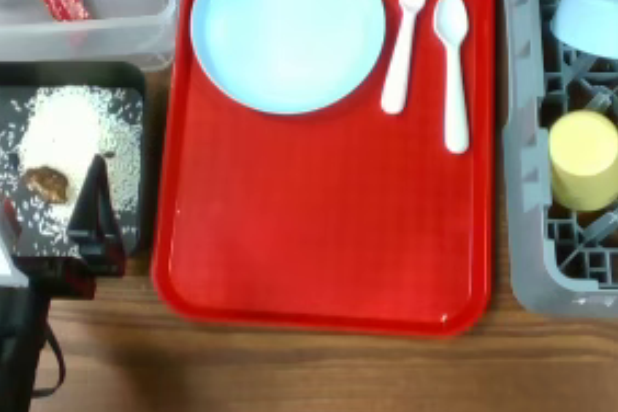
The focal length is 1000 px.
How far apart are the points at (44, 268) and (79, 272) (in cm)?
4.4
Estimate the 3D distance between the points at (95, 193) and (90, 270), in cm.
6.0
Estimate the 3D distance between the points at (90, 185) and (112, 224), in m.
0.038
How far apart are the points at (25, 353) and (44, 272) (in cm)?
5.6
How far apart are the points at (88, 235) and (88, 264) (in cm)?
4.3
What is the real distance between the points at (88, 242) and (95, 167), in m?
0.063
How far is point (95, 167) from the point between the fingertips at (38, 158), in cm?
5.4
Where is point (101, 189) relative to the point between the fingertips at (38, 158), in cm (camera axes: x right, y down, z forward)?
5.0, 2.2, -1.3
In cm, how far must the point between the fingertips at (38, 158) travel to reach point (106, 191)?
6.0
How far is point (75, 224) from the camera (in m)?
0.691
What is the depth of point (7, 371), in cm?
63.3
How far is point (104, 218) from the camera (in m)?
0.739
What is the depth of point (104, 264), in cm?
71.5
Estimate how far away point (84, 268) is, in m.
0.725
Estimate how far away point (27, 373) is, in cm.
67.7
